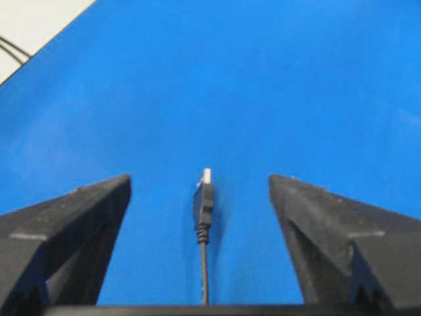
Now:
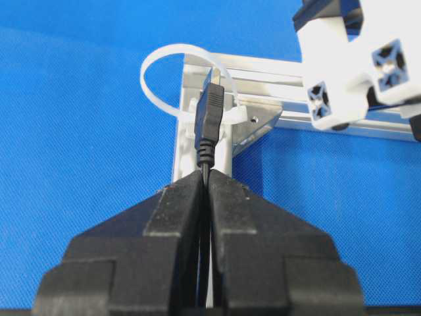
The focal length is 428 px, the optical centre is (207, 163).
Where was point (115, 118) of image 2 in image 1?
[402, 165]
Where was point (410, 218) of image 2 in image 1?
out of view
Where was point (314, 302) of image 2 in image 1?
on the gripper
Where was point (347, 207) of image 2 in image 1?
out of view
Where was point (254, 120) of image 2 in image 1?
out of view
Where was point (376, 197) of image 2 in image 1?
out of view
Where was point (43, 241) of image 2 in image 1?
hidden
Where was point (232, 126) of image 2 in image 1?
out of view
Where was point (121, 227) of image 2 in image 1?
on the gripper
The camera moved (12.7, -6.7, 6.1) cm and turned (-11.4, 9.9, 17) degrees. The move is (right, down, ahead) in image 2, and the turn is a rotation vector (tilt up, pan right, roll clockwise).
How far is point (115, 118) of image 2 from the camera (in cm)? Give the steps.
In image 1: (402, 165)
Lens distortion: small
Without the rotation = (402, 165) rotated by (11.4, -9.9, -17) degrees = (304, 37)
Parallax in x = 304 - 115 = 189 px
Pixels from centre = 304 - 207 = 97 px
Depth = (focal length * move right - pixels from centre * move ahead) / parallax = (428 * 12.7 - 97 * 6.1) / 189 = (5435.6 - 591.7) / 189 = 4843.9 / 189 = 25.6 cm
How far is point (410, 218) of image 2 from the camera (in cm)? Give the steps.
In image 1: out of view, so can't triangulate
Depth by eye ~ 25.1 cm
